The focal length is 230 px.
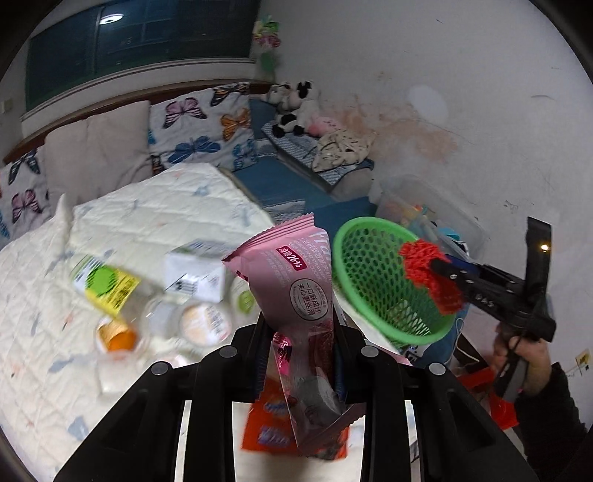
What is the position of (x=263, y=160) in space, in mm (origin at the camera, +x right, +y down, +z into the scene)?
(-187, -533, 1245)

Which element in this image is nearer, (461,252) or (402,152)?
(461,252)

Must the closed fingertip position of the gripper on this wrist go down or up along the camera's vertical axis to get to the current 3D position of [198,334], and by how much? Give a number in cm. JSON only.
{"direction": "down", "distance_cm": 5.5}

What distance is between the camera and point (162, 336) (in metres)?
0.188

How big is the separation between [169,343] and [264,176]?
1.024 meters

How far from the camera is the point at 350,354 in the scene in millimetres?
78

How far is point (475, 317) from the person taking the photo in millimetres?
810

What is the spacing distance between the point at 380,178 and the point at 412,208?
46.5cm

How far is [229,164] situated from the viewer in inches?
42.48

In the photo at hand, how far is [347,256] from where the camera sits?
19.10 inches

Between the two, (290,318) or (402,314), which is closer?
(290,318)

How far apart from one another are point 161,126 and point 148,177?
0.804 ft

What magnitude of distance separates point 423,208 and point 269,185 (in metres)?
0.708

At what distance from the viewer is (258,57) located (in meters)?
1.350

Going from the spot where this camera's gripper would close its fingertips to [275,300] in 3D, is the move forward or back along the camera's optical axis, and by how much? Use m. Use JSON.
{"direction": "back", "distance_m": 0.034}

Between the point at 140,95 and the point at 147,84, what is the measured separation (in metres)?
0.468

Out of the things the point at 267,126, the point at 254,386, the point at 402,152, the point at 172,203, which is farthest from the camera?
the point at 267,126

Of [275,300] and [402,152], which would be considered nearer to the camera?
[275,300]

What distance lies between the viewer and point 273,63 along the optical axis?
4.004ft

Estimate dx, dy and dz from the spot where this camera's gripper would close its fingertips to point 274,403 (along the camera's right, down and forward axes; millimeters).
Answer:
(-20, 115, 60)

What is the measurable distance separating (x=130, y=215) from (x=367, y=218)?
46.4 cm

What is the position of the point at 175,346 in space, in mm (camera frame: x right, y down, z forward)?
(-137, 107, 220)

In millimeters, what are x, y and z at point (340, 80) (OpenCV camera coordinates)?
(245, -930, 963)

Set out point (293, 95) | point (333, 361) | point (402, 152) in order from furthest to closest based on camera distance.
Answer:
point (293, 95)
point (402, 152)
point (333, 361)

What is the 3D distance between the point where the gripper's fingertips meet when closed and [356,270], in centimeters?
42.7

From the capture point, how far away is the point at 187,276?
205 millimetres

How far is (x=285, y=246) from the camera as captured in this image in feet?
0.355
